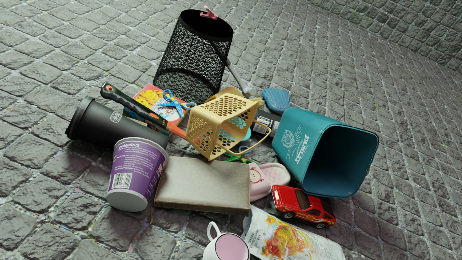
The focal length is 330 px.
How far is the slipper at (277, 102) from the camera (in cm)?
120.2
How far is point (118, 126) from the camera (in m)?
0.719
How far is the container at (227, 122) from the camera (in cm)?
84.3
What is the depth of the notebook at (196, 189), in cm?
75.7
